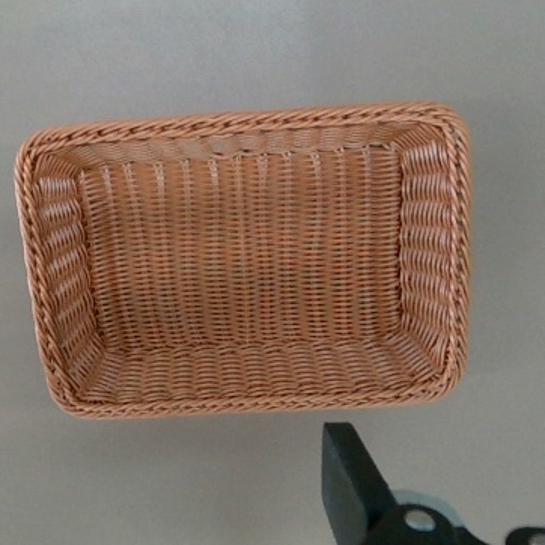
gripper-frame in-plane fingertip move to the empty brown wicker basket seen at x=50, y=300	Left by 10.1 centimetres, down by 3.2 centimetres.
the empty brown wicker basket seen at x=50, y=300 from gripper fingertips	31.9 centimetres.
